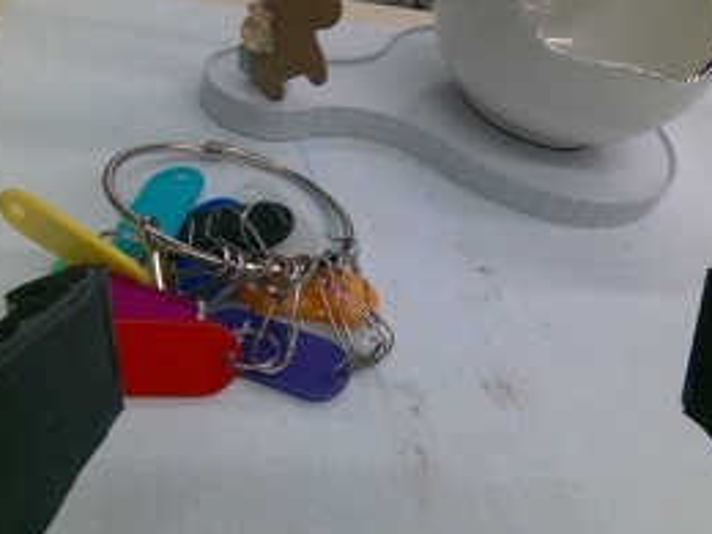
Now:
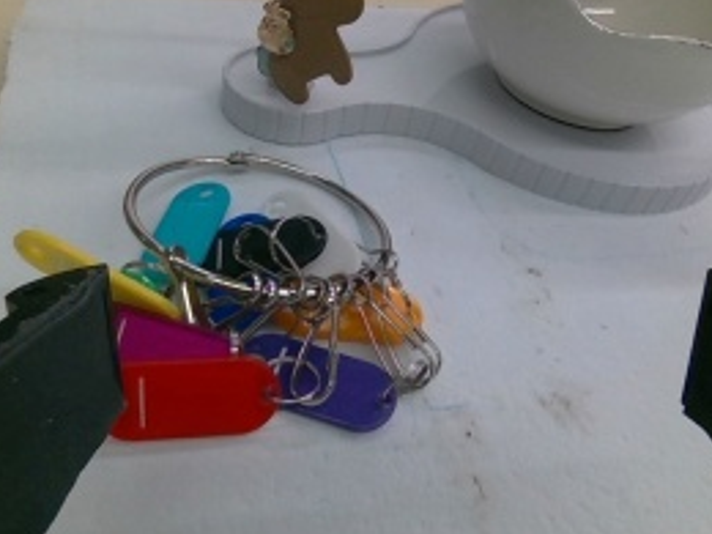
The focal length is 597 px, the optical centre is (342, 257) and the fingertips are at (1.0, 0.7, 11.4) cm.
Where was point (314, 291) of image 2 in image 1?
[279, 268]
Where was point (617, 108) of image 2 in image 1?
[571, 128]
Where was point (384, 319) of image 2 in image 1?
[343, 299]
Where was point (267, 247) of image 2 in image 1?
[237, 227]
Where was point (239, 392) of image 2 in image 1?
[203, 356]
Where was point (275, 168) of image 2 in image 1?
[248, 159]
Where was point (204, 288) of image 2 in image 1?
[175, 260]
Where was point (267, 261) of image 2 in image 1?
[236, 240]
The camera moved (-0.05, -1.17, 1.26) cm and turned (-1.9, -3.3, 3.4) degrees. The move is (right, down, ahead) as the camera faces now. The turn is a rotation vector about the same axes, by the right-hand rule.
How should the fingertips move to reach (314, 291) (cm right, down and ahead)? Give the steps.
Same point in image 1: (279, 268)
Lens distortion: small
Corrected for the turn = (279, 268) rotated by (1.9, 3.3, -3.4) degrees = (314, 251)
Shift in y = 251 − 291 = -40 px
Pixels from centre = 251 − 257 = -6 px
Depth = (focal length × move down − pixels from centre × move ahead) / shift = (597 × (-1.17) − (-6) × 1.26) / (-40) = (-698.49 − (-7.56)) / (-40) = -690.93 / (-40) = 17.3 cm
Right of the camera = (x − centre x) × depth / focal length = (314 − 342) × 17.3 / 597 = -0.8 cm
Down from the camera = (y − centre y) × depth / focal length = (291 − 257) × 17.3 / 597 = 1.0 cm
From the fingertips = (right, down, depth) − fingertips = (-0.8, 1.0, 17.3) − (1.0, 0.7, 11.4) = (-1.8, 0.3, 5.9) cm
Between the fingers? no
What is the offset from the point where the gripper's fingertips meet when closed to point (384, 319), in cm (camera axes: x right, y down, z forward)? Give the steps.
Same point in image 1: (343, 299)
Lens distortion: small
Corrected for the turn = (343, 299) rotated by (1.9, 3.3, -3.4) degrees = (379, 278)
Shift in y = 278 − 319 = -41 px
Pixels from centre = 278 − 257 = 21 px
Depth = (focal length × move down − pixels from centre × move ahead) / shift = (597 × (-1.17) − 21 × 1.26) / (-41) = (-698.49 − 26.46) / (-41) = -724.95 / (-41) = 17.7 cm
Right of the camera = (x − centre x) × depth / focal length = (384 − 342) × 17.7 / 597 = 1.2 cm
Down from the camera = (y − centre y) × depth / focal length = (319 − 257) × 17.7 / 597 = 1.8 cm
From the fingertips = (right, down, depth) − fingertips = (1.2, 1.8, 17.7) − (1.0, 0.7, 11.4) = (0.2, 1.1, 6.3) cm
Between the fingers? no
